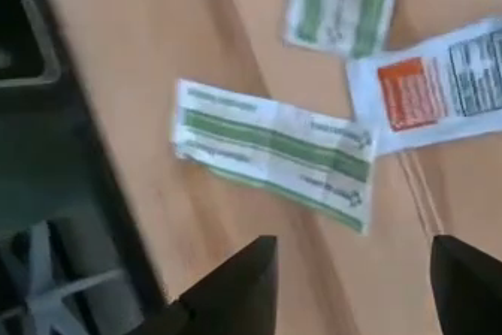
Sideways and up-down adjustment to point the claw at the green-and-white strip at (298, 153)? Left by 1.7 centimetres; up by 0.1 centimetres.
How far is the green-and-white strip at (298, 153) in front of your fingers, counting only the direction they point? 6.7 centimetres.
